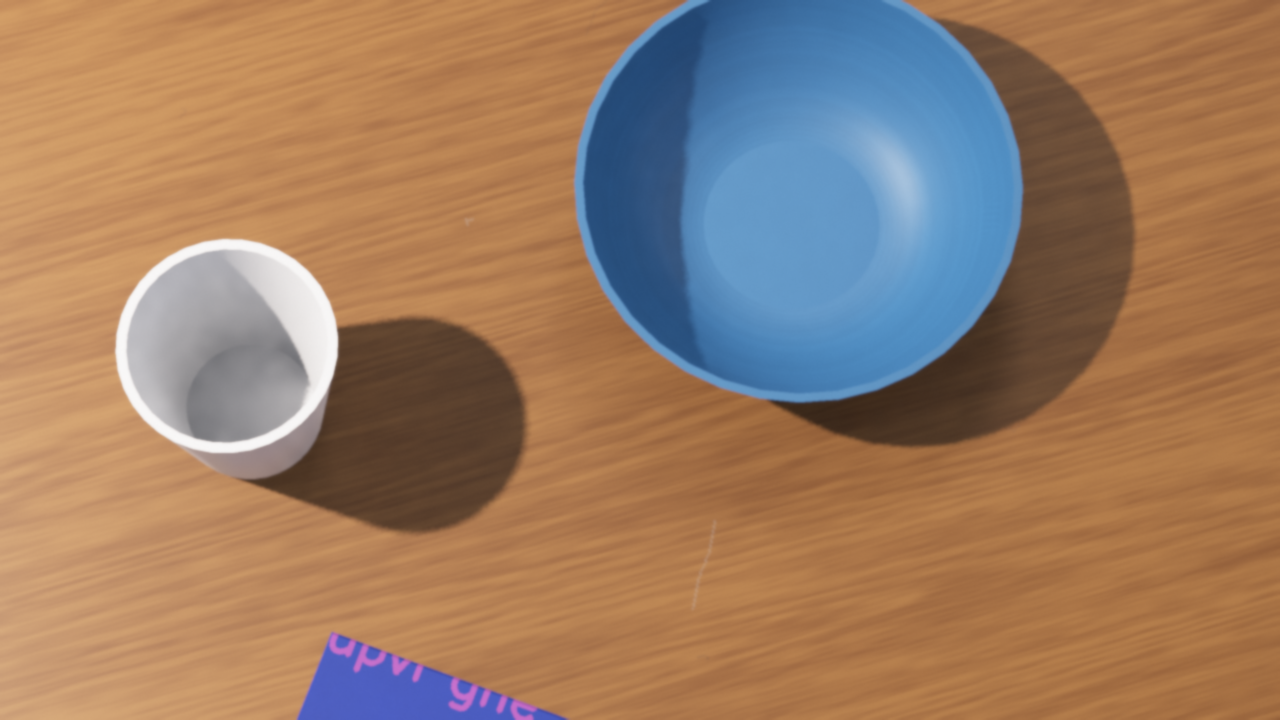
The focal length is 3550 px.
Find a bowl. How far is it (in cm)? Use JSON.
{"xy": [798, 193], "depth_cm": 128.5}
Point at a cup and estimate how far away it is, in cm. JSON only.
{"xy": [230, 355], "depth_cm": 126.6}
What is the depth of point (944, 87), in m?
1.26
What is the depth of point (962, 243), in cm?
126.1
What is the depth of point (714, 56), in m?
1.27
